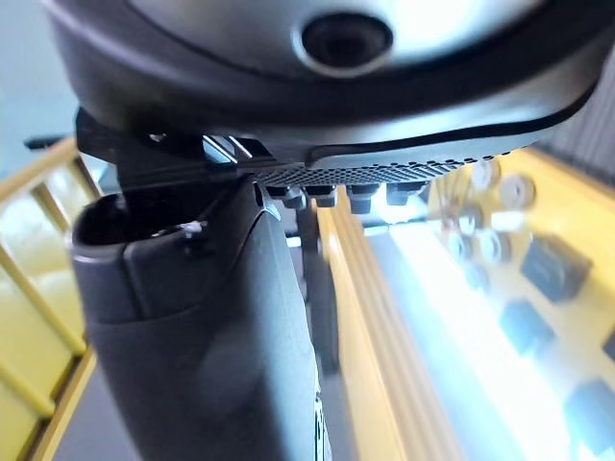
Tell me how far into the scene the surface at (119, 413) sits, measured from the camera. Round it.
approx. 6cm

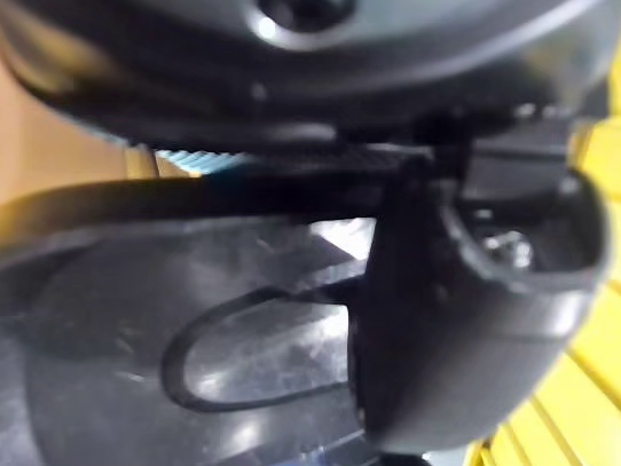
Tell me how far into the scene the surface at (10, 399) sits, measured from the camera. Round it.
approx. 8cm

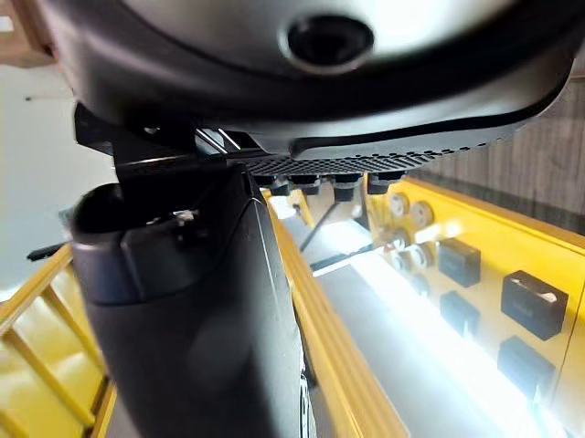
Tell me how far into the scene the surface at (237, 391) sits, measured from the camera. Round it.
approx. 6cm

